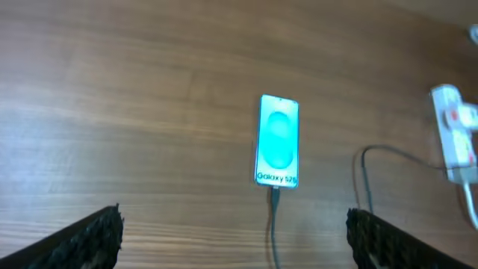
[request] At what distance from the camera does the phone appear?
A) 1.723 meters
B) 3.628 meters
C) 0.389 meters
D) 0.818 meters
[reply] C) 0.389 meters
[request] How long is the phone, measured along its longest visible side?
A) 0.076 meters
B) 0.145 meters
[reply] B) 0.145 meters
